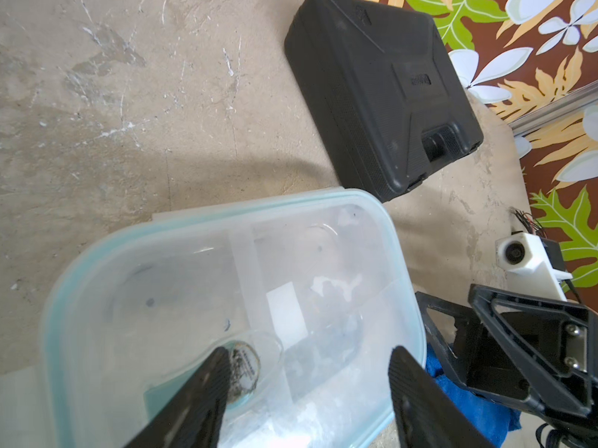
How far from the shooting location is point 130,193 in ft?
0.564

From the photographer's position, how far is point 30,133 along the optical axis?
15.4 centimetres

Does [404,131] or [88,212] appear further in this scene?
[404,131]

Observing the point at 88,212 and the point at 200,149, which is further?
the point at 200,149

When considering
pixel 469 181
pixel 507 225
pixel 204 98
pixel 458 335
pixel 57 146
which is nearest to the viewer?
pixel 57 146

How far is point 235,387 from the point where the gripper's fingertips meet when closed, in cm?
10.2

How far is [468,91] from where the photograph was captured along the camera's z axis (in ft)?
1.694

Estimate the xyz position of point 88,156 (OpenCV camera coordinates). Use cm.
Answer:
(-13.1, -4.0, 16.5)

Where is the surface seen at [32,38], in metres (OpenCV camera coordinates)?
(-0.164, -0.108, 0.164)

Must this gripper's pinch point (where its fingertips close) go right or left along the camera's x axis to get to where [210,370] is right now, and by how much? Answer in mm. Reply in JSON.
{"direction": "left", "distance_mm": 34}

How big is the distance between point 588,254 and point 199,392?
2.575 ft

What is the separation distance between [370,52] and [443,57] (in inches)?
6.28

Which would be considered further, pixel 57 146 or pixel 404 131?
pixel 404 131

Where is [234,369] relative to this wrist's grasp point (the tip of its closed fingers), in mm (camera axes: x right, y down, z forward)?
(-48, 41, 74)

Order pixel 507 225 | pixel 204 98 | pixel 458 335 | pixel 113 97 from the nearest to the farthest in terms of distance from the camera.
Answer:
1. pixel 113 97
2. pixel 204 98
3. pixel 458 335
4. pixel 507 225

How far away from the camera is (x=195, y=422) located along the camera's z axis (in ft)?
0.231

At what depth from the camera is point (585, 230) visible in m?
0.514

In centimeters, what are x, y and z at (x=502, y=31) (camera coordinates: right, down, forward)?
(37.4, -33.2, 43.3)

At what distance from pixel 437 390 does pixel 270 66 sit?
275mm

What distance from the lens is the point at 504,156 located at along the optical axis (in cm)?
53.4

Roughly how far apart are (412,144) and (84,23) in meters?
0.269

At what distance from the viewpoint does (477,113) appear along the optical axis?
504mm

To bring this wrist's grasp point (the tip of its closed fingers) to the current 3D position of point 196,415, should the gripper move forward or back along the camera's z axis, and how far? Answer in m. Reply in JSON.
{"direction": "back", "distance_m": 0.025}

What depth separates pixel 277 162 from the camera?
0.766 feet

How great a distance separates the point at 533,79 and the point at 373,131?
0.591 metres

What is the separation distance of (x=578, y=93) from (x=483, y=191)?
0.396 meters

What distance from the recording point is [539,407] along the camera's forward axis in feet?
0.555
